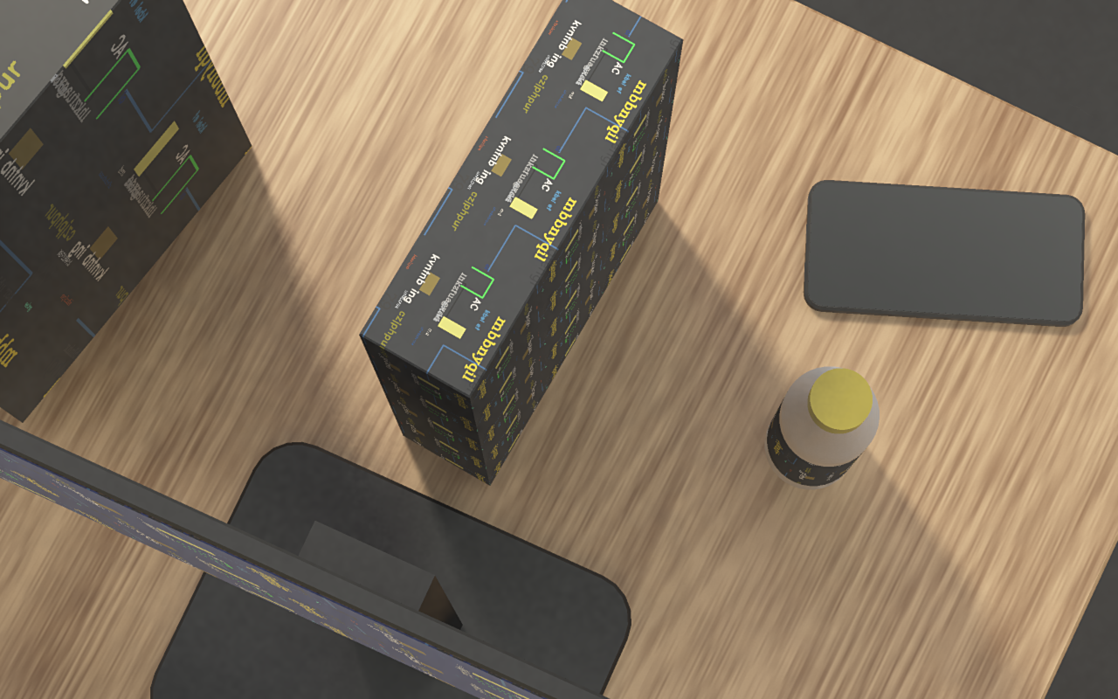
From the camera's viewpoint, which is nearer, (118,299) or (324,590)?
(324,590)

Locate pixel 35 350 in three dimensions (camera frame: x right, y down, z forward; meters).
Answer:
(-0.270, 0.001, 1.191)

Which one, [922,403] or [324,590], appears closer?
[324,590]

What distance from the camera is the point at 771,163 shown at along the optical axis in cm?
127.9

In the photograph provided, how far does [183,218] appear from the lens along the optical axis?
4.135 ft

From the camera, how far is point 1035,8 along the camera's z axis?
2.14 m

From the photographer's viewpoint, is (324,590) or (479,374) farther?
(479,374)

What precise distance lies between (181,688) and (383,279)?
9.67 inches

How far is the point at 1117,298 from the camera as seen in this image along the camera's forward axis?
1.26 m

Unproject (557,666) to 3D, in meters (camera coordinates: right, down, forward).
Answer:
(-0.001, 0.167, 1.216)

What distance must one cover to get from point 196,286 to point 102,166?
0.18m

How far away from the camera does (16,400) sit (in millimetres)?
1217

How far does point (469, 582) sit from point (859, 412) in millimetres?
244

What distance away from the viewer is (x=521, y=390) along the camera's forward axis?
1.14 metres

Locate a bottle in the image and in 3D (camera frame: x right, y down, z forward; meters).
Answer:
(821, 427), at (0.127, 0.038, 1.114)

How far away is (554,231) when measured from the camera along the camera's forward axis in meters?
0.99

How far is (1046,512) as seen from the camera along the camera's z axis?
124.2 centimetres

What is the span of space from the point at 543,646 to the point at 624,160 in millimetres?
304
